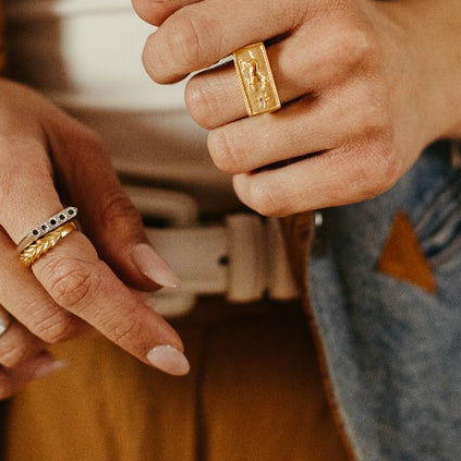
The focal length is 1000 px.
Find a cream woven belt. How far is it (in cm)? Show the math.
Position in the image: (214, 252)
Opposite edges: (126, 189), (296, 289)
Apparent span = sqrt((296 - 126)^2 + (289 - 189)^2) = 197 px
True span: about 8.5 cm
Depth = focal length * true span / apparent span = 1000 * 8.5 / 197 = 43.1 cm
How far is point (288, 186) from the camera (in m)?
0.34
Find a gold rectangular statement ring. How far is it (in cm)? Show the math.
Position in the image: (256, 79)
Opposite edges: (249, 44), (266, 113)
Apparent span = sqrt((266 - 249)^2 + (113 - 44)^2) = 71 px
True span: about 2.3 cm
Depth = focal length * true span / apparent span = 1000 * 2.3 / 71 = 32.4 cm
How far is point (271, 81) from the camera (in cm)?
32.3
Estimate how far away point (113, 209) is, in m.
0.38
